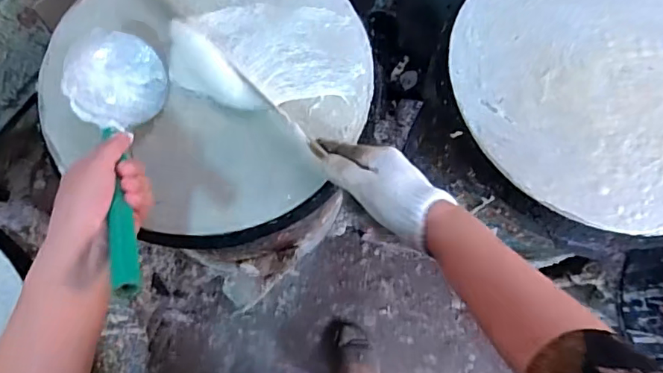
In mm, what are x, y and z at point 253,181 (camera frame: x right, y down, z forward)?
(-84, -6, 554)

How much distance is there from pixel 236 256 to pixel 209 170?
0.20 meters

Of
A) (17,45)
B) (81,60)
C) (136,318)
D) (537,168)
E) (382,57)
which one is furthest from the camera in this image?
(382,57)

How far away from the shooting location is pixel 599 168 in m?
0.60

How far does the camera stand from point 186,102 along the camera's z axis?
0.57 m

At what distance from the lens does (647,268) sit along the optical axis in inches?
36.50

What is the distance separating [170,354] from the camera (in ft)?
4.25

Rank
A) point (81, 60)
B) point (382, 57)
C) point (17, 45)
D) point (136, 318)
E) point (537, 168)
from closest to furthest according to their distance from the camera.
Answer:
point (81, 60)
point (537, 168)
point (17, 45)
point (136, 318)
point (382, 57)

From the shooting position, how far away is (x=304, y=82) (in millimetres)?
588

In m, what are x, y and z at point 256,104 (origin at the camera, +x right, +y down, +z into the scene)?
(-0.082, -0.089, 0.561)

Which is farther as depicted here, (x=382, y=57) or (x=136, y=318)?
(x=382, y=57)

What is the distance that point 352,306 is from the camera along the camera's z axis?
133.9cm

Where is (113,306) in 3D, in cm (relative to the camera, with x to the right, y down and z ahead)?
(-33.5, 18.4, 79.9)

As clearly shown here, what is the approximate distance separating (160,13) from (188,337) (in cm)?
92.5

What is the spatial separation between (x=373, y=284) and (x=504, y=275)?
3.055 ft

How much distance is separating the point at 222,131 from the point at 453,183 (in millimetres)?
344

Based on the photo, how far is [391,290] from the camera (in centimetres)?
134.7

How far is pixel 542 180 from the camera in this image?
1.941 ft

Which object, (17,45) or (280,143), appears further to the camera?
(17,45)

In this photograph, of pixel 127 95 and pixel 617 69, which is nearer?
pixel 127 95

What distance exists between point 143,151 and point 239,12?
7.98 inches

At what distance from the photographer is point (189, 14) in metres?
0.60

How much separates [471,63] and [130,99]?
0.40 m
